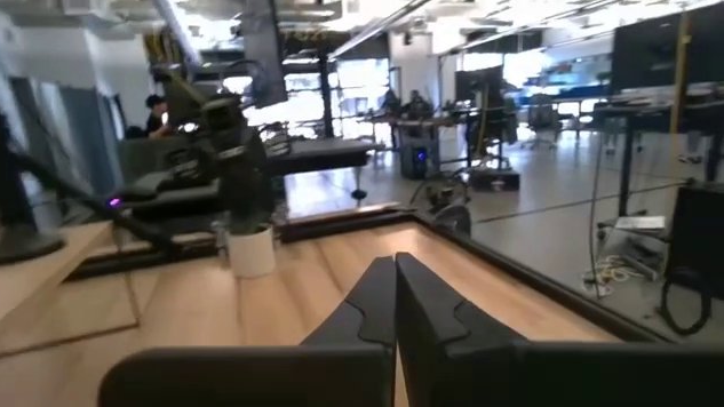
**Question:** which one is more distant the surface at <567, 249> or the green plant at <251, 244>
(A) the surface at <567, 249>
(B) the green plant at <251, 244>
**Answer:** (A) the surface at <567, 249>

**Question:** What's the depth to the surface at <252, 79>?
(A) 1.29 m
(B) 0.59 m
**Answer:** (A) 1.29 m

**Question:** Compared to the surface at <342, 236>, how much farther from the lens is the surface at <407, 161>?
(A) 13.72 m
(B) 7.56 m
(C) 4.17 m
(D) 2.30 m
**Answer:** (C) 4.17 m

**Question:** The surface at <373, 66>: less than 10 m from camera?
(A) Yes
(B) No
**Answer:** (A) Yes

